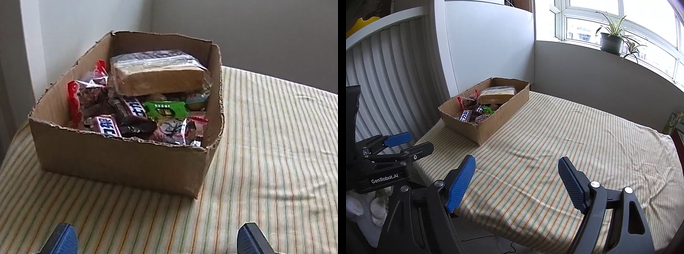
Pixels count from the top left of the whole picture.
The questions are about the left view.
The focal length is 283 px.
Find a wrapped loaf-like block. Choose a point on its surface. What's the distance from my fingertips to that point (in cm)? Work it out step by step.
Where the fingertips would meet: pixel (157, 226), depth ≈ 13.1 cm
Wrapped loaf-like block: pixel (158, 75), depth ≈ 32.8 cm
Forward = object depth − fingertip depth = 32.8 − 13.1 = 19.7 cm
Right of the fingertips ≈ 0.1 cm
Down from the fingertips ≈ -12.7 cm
Straight-line distance = √(forward² + right² + down²) = √(19.7² + 0.1² + (-12.7)²) = 23.4 cm
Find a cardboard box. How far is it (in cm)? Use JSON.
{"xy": [117, 160], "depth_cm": 23.1}
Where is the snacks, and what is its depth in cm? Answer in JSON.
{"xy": [144, 114], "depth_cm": 30.1}
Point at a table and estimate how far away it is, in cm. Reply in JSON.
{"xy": [324, 169], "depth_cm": 29.6}
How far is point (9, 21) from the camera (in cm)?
23.8
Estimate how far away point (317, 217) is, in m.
0.242
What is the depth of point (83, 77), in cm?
32.3
